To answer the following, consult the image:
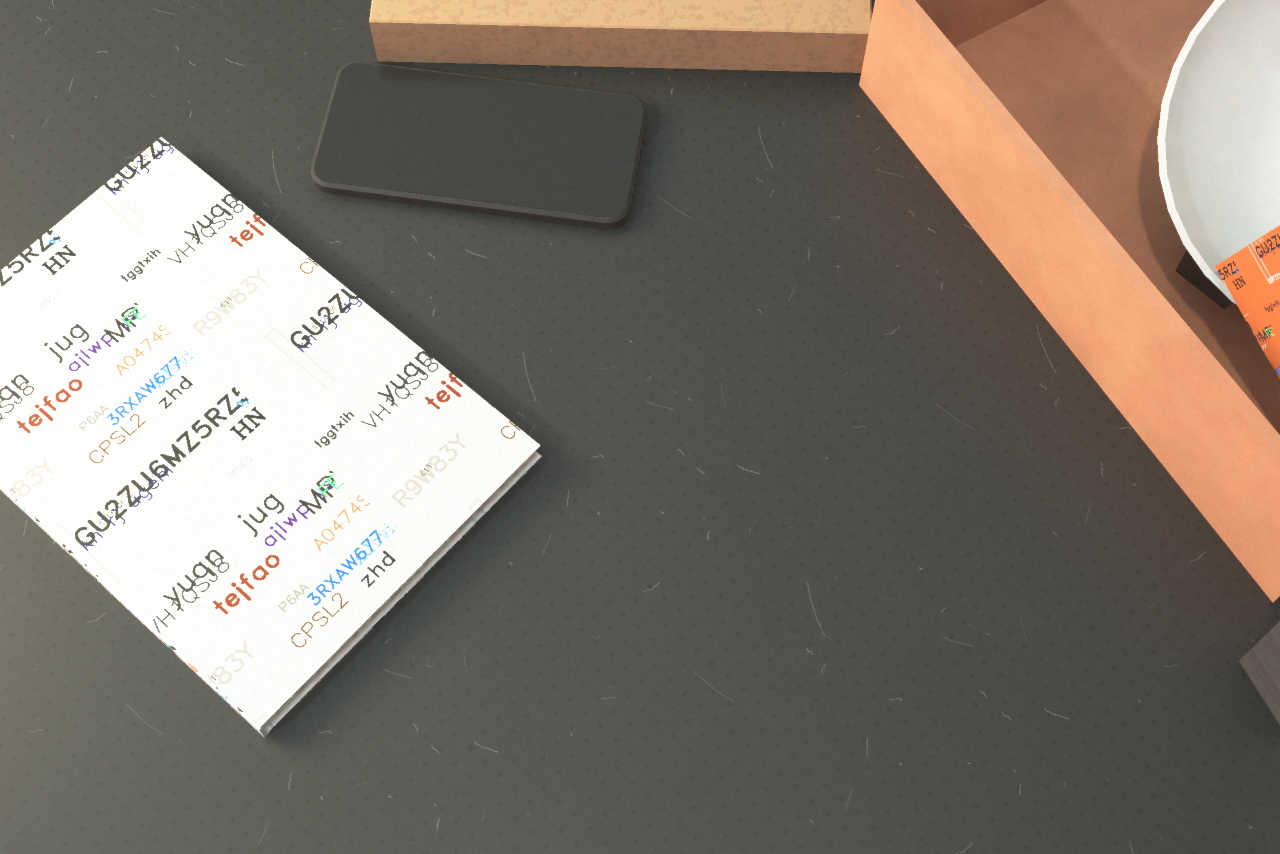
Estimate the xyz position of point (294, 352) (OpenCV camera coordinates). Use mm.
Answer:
(-148, -32, 732)

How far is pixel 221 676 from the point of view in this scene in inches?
26.38

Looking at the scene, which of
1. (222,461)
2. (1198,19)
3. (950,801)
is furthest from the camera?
(1198,19)

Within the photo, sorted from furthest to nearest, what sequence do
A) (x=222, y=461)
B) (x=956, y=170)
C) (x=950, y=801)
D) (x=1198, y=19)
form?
(x=1198, y=19)
(x=956, y=170)
(x=222, y=461)
(x=950, y=801)

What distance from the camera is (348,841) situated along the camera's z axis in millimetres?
654

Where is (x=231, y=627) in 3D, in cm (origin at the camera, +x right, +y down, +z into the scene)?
(-16.2, 7.9, 67.9)

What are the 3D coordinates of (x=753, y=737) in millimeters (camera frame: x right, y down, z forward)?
(45, 122, 672)

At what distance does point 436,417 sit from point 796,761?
0.20 meters

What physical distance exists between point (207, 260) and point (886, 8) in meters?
0.32

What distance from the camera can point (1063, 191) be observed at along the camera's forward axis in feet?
2.27

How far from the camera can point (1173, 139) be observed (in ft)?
2.33

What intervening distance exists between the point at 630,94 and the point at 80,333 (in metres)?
0.27

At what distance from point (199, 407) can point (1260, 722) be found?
0.45 metres

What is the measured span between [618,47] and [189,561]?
306 millimetres

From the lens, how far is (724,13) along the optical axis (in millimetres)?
786

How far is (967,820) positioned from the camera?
658mm

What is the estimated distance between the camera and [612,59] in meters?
0.81

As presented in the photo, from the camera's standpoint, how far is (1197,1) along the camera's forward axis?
824 millimetres

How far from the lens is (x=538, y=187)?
772 millimetres

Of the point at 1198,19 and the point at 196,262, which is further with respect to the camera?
the point at 1198,19

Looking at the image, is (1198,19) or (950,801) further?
(1198,19)

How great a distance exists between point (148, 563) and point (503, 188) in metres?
0.23
